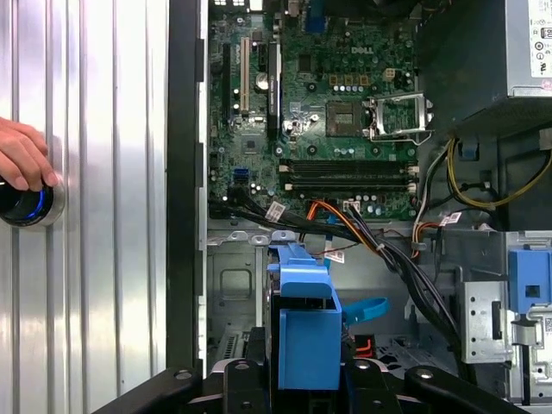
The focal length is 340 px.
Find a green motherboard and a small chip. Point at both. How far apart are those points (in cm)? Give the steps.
Green motherboard: at (302, 154), depth: about 39.9 cm
Small chip: at (305, 62), depth: about 40.2 cm
Gap in the image plane: about 11.0 cm
Depth gap = 40.2 - 39.9 = 0.3 cm
Total distance = sqrt(gap in the image plane^2 + depth gap^2) = sqrt(11.0^2 + 0.3^2) = 11.0 cm
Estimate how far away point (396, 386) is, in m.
0.11
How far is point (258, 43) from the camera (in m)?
0.40
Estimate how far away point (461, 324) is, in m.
0.26
